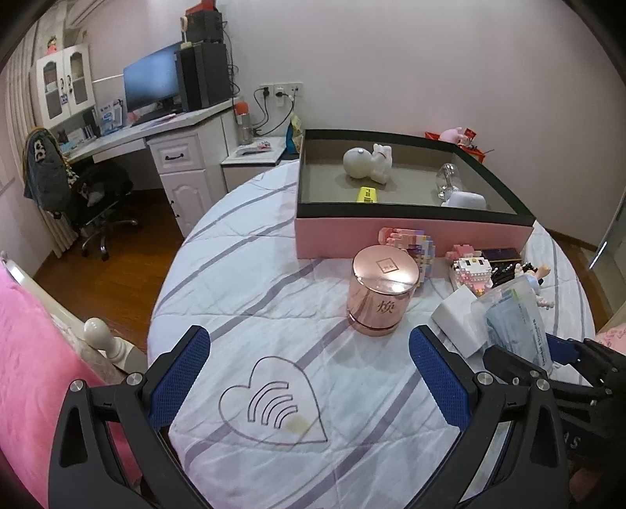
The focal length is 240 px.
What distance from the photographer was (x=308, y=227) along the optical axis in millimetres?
199

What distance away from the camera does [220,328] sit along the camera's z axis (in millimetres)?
167

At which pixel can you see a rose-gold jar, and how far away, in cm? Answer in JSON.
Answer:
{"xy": [382, 290], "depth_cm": 13.6}

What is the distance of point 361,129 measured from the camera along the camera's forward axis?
1.227 metres

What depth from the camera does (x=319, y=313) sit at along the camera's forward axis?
0.178 metres

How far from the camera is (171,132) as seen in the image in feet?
2.790

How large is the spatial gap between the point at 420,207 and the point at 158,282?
1.294m

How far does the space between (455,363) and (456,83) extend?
1.530m

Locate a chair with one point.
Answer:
(71, 184)

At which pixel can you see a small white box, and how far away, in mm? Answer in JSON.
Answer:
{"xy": [456, 313], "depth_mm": 151}

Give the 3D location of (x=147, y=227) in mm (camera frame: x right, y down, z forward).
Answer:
(-1158, -222, 1459)

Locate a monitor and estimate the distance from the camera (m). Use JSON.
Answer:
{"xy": [151, 84], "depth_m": 0.954}

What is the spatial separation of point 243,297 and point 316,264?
0.071 meters

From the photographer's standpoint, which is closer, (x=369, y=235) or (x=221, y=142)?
(x=369, y=235)

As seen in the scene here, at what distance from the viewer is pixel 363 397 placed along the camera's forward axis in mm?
130

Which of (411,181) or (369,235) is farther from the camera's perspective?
(411,181)

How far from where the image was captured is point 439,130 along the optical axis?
3.699ft

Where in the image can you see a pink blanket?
[35,352]

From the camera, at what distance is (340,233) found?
0.663ft

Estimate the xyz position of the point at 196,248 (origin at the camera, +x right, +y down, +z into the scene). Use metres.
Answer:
(-0.115, -0.010, 0.233)

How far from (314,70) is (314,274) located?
4.322ft

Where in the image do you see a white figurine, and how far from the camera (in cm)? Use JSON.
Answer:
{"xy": [368, 163], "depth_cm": 29.8}

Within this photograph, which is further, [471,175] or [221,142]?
[221,142]
